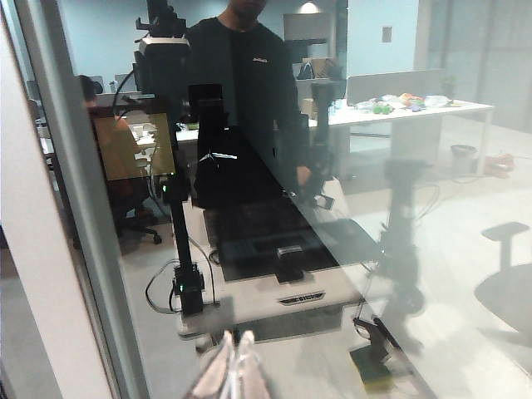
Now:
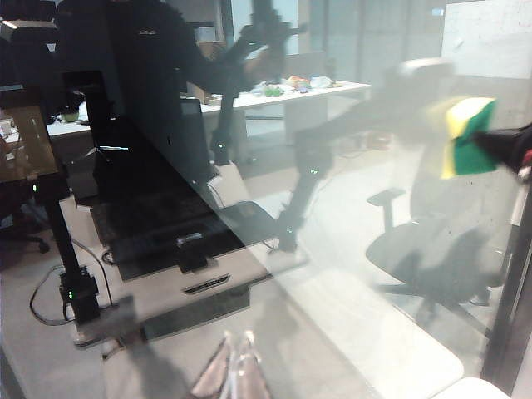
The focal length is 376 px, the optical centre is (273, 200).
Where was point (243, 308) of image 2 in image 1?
[334, 329]
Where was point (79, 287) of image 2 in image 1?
[189, 281]
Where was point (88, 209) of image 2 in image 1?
[201, 210]
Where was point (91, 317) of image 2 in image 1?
[195, 312]
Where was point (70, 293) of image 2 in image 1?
[181, 286]
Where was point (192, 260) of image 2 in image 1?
[288, 272]
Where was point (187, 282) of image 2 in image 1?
[283, 292]
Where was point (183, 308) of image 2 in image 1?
[277, 318]
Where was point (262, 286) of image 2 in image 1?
[355, 309]
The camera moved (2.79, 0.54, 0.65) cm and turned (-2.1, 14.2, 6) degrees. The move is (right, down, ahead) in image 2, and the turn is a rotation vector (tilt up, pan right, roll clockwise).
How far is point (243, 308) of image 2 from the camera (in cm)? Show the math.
Match in image 1: (334, 329)
Lens distortion: small
Corrected for the turn = (334, 329) rotated by (2.1, -14.2, -6) degrees = (252, 310)
Disparity in x = 252 − 243 = 9 px, too small to triangulate
Depth ≈ 105.0 cm
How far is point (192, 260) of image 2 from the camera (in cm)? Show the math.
Match in image 1: (288, 272)
Lens distortion: small
Corrected for the turn = (288, 272) rotated by (2.1, -14.2, -6) degrees = (201, 262)
Disparity in x = 201 − 192 = 9 px, too small to triangulate
Depth ≈ 117.2 cm
